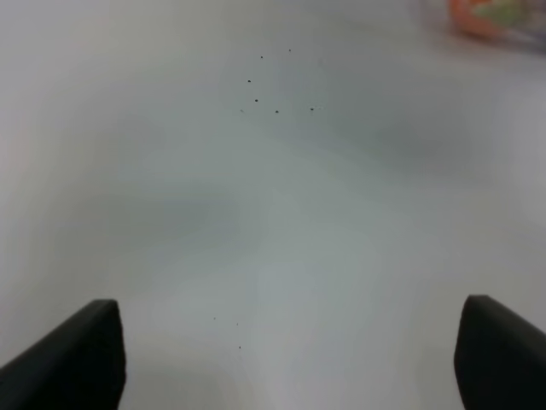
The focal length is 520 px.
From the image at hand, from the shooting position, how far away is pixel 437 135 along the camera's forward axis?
490 mm

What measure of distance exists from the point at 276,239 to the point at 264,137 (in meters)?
0.111

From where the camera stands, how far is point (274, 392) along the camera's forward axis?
352 millimetres

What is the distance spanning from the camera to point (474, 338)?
0.113 metres

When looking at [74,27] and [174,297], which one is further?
[74,27]

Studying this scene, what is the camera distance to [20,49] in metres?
0.540

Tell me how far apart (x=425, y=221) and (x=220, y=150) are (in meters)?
0.191

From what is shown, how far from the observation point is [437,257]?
0.415 meters

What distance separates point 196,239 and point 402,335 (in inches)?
6.89

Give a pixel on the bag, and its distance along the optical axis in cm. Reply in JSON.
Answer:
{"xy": [490, 17], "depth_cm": 56.4}

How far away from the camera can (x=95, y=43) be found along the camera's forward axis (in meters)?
0.548

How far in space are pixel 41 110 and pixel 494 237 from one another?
1.389 ft

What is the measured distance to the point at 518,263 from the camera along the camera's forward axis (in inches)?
16.29

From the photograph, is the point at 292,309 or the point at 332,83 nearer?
the point at 292,309

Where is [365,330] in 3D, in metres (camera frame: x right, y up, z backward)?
(0.064, -0.089, -0.379)

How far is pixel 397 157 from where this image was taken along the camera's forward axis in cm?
47.4

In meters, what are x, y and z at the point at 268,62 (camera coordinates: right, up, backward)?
(-0.010, 0.151, -0.540)

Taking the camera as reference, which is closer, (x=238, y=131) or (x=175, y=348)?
(x=175, y=348)
